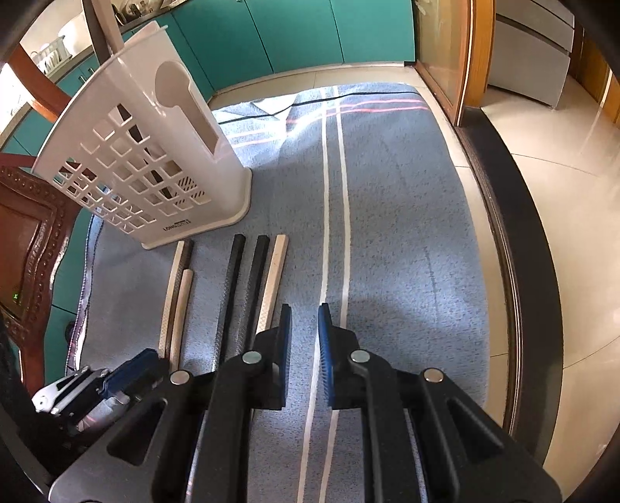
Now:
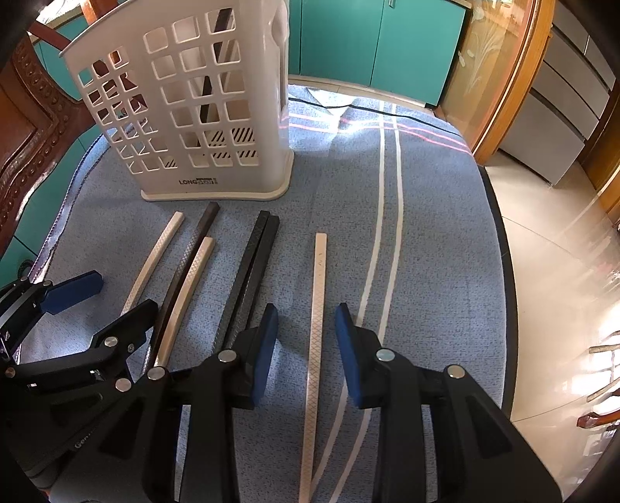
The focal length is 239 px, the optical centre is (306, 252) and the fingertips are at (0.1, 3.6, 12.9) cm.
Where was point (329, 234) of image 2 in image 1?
[286, 239]
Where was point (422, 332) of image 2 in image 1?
[386, 315]
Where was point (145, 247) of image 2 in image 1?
[156, 289]
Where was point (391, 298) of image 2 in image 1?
[348, 287]
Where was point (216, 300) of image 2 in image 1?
[208, 318]
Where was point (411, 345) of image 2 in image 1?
[375, 329]
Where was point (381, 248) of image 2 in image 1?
[331, 240]
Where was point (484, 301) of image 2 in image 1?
[450, 270]
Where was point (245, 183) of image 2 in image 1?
[211, 216]
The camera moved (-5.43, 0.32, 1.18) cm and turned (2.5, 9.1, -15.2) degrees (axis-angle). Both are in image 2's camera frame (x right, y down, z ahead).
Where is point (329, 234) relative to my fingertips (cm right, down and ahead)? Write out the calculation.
In image 1: (286, 239)
Lens distortion: small
Corrected for the turn = (286, 239) rotated by (-2.5, -9.1, 15.2) degrees = (250, 239)
Shift in x = 250 - 329 = -79 px
Pixels from centre = 250 - 306 = -56 px
Depth = (focal length * move right - pixels from centre * move ahead) / shift = (239 * (-5.43) - (-56) * 1.18) / (-79) = (-1297.77 - (-66.08)) / (-79) = -1231.69 / (-79) = 15.6 cm
Right of the camera = (x - centre x) * depth / focal length = (329 - 306) * 15.6 / 239 = 1.5 cm
Down from the camera = (y - centre y) * depth / focal length = (234 - 252) * 15.6 / 239 = -1.2 cm
From the fingertips = (right, down, depth) - fingertips = (1.5, -1.2, 15.6) - (0.1, 3.6, 12.9) = (1.4, -4.8, 2.7) cm
Between the fingers? no
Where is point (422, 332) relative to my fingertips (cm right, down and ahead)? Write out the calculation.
In image 1: (386, 315)
Lens distortion: too large to triangulate
Depth: about 11.9 cm
Right of the camera: about 6.6 cm
Down from the camera: about 4.6 cm
From the fingertips = (right, down, depth) - fingertips = (6.6, 4.6, 11.9) - (0.1, 3.6, 12.9) = (6.5, 1.0, -1.0) cm
Between the fingers? no
